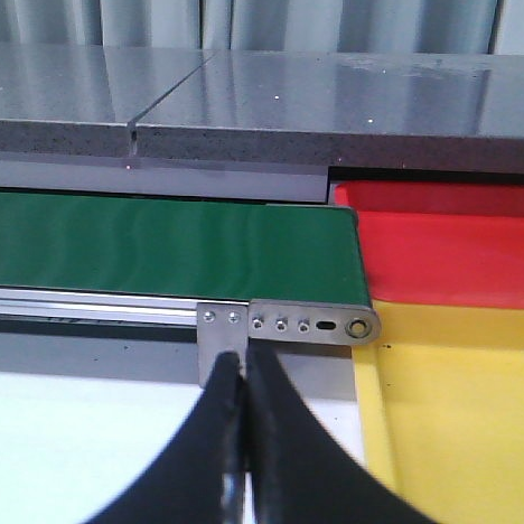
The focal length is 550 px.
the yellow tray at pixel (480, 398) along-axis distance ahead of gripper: 20.6 centimeters.
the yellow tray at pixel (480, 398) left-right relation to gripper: Right.
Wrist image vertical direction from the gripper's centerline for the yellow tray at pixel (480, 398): Down.
